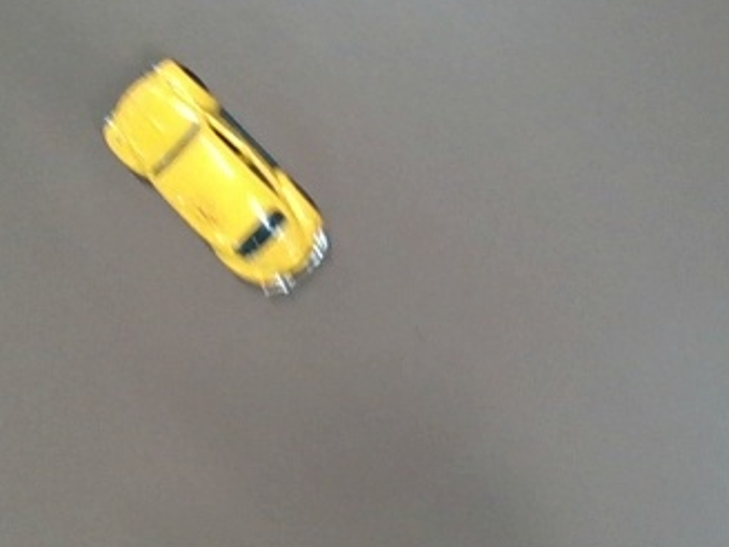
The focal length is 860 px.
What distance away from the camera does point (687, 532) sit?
39.4 centimetres

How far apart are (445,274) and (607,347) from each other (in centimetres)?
7.8

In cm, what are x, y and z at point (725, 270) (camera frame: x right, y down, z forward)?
(15.3, -0.1, 37.9)

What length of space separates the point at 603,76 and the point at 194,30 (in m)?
0.174

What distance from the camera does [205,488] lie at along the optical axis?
0.401 m

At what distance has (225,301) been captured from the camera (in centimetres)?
39.0

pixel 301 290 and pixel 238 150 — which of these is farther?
pixel 301 290

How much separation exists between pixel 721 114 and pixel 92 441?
314mm

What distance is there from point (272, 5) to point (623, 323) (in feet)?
0.670

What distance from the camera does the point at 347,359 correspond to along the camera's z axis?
0.391 metres

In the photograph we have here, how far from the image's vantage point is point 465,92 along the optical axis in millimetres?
374

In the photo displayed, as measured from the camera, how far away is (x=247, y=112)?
1.244 feet

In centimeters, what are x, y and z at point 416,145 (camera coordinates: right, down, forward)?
(2.2, -5.5, 37.8)

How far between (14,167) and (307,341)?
0.156 metres

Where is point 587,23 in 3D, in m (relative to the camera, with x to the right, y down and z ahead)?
(0.091, -0.102, 0.368)

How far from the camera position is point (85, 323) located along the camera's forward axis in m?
0.394

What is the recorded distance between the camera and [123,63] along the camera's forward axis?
37.8cm

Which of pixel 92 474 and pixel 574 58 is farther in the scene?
pixel 92 474

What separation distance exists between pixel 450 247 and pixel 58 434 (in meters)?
0.205

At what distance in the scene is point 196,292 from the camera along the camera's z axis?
39.0 cm
